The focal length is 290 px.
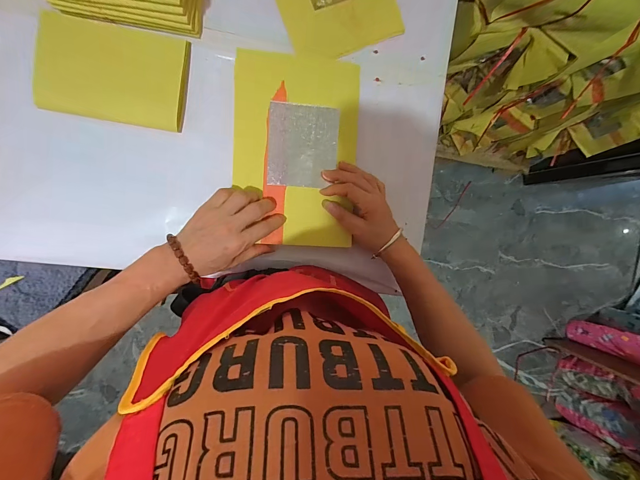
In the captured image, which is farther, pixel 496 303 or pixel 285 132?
pixel 496 303

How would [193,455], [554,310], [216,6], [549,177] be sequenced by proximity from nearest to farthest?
1. [193,455]
2. [216,6]
3. [549,177]
4. [554,310]

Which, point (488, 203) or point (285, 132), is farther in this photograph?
point (488, 203)

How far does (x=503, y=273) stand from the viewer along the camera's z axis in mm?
1471

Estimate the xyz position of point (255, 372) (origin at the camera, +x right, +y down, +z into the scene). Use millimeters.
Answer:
(-33, 68, 148)

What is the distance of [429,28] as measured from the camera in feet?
1.348

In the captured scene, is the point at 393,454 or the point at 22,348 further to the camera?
the point at 22,348

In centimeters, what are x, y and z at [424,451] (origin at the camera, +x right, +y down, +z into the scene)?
(5.0, 10.2, 13.9)

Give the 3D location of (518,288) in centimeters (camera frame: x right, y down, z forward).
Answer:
(102.3, 24.9, 148.6)

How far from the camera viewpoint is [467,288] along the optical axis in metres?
1.464

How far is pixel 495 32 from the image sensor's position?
54.4 cm

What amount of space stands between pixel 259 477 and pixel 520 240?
168.5 cm

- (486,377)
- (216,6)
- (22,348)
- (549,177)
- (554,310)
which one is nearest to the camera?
(22,348)

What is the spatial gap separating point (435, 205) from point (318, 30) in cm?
118.4

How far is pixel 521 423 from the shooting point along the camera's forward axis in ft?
0.755

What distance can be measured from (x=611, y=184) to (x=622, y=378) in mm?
933

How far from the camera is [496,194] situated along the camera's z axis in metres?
1.422

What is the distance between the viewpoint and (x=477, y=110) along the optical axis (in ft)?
2.912

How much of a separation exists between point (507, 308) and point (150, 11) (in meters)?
1.766

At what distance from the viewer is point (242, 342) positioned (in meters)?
0.168

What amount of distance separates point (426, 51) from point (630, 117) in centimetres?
79.1

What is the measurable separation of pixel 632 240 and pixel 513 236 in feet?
2.302

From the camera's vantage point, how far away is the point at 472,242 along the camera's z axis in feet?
4.774
